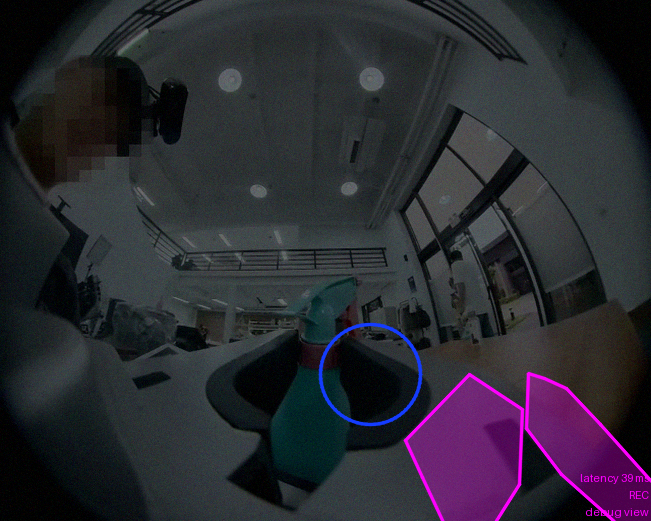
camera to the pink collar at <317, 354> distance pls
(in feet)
0.3ft from the camera.
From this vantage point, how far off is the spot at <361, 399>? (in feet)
That's 0.2ft.
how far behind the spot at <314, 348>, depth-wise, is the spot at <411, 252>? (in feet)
My estimate is 11.8ft.
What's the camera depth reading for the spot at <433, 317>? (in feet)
Somewhere near 9.8ft.
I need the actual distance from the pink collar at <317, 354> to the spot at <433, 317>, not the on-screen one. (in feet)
About 13.4ft.
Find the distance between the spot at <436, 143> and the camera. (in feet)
Approximately 8.3ft.
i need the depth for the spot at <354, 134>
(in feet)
Looks like 9.4ft.
